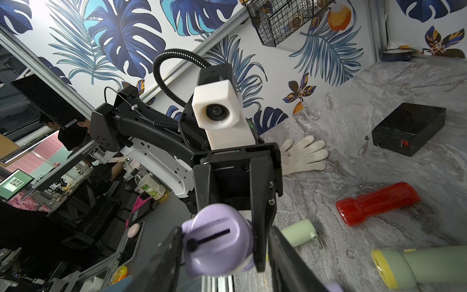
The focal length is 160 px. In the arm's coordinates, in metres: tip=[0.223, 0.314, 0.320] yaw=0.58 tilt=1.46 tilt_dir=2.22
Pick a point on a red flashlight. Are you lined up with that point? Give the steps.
Red flashlight: at (396, 196)
Where the gripper would land if it went straight down: (227, 236)
Error right in the picture ≈ 0.185 m
Error up in the picture ≈ 0.143 m
Picture right, in the arm's axes = (cos(yaw), sin(yaw)) = (cos(0.58), sin(0.58)) = (0.836, 0.548)
Picture up, in the arm's axes = (-sin(yaw), cos(yaw)) = (-0.548, 0.836)
Move = error right × picture right + error up × picture up = 0.185 × (0.836, 0.548) + 0.143 × (-0.548, 0.836) = (0.076, 0.221) m
New position = tip + move = (0.223, 0.314) + (0.076, 0.221) = (0.299, 0.535) m
Distance to move = √(0.076² + 0.221²) = 0.234 m
Lined up (within 0.02 m)? 0.234 ≥ 0.02, so no
